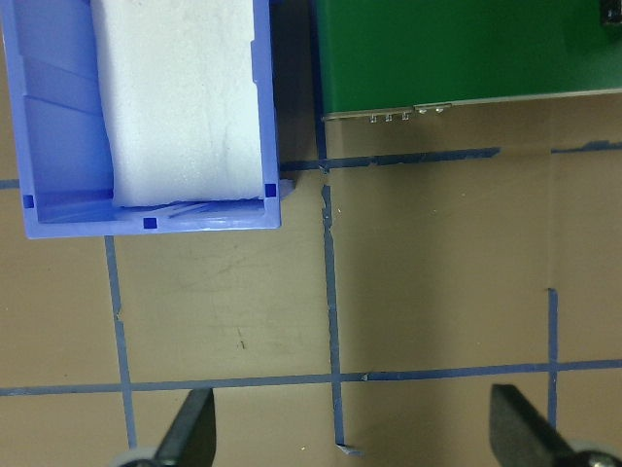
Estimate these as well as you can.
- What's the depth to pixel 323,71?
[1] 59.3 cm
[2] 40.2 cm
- 2
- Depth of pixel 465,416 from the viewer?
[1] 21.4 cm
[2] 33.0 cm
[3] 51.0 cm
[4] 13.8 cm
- 3
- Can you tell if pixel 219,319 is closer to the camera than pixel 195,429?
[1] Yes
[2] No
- 2
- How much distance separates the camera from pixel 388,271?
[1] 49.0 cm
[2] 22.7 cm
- 1
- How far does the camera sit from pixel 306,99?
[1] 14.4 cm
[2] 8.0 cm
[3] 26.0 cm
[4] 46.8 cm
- 4
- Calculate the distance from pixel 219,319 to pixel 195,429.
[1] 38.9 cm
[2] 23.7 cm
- 1
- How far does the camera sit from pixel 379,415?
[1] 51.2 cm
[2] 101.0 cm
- 1
